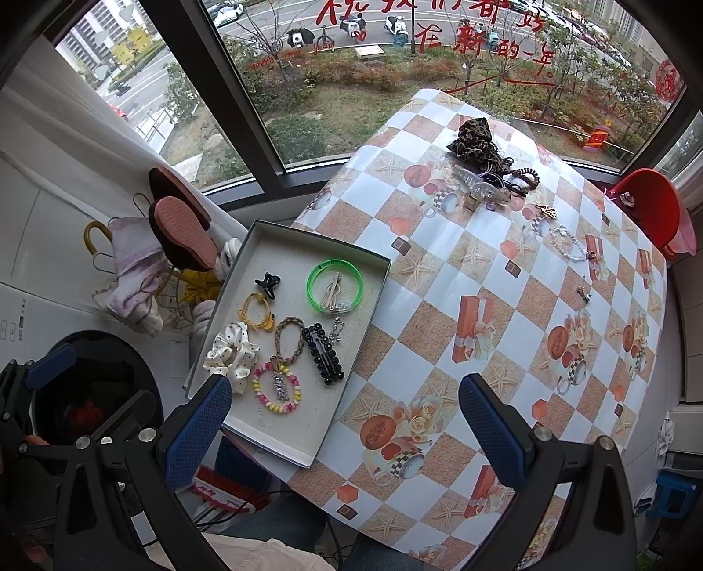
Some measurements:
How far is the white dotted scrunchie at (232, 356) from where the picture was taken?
350 millimeters.
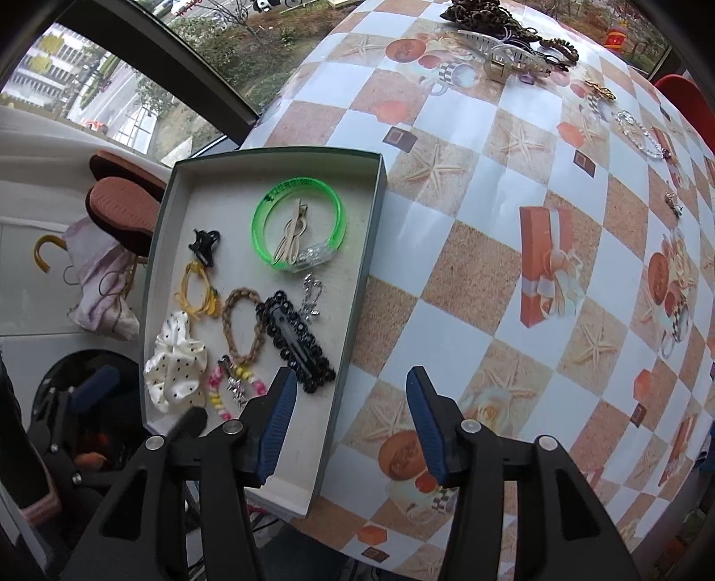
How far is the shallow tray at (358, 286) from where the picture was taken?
170 millimeters.
